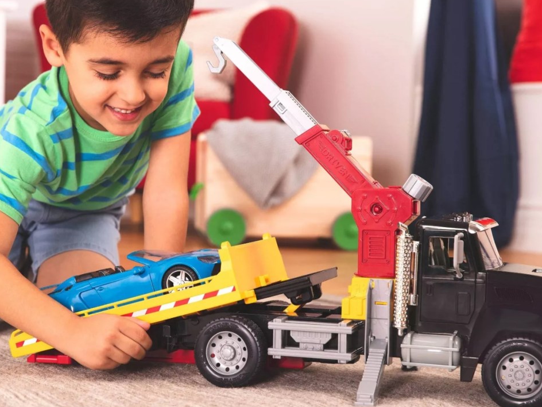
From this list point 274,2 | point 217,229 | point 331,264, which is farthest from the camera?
point 274,2

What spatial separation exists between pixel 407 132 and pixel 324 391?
5.93 ft

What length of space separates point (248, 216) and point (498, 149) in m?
0.76

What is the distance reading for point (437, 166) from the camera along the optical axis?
228 cm

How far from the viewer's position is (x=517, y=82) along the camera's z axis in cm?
237

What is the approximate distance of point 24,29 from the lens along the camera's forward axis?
3.33m

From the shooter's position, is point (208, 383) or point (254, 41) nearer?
point (208, 383)

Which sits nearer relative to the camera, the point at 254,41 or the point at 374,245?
the point at 374,245

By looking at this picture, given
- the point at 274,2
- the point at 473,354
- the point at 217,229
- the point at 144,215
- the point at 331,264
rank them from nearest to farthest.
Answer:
1. the point at 473,354
2. the point at 144,215
3. the point at 331,264
4. the point at 217,229
5. the point at 274,2

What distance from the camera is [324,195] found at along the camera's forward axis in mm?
2315

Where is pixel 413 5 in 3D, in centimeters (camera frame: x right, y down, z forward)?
(47, -65, 251)

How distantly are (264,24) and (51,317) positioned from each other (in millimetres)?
1916

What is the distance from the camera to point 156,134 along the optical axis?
121 cm

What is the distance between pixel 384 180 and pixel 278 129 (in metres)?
0.51

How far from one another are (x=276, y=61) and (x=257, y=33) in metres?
0.12

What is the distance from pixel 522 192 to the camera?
7.84 ft

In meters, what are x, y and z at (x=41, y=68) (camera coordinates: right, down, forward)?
(-0.89, -0.52, 2.93)

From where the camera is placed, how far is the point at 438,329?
83cm

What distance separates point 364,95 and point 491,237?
6.18 ft

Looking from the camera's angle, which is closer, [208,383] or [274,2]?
[208,383]

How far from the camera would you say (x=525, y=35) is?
2.34 m

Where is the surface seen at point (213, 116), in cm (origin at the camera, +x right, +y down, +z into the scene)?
(-20, -30, 260)

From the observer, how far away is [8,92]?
3314 millimetres
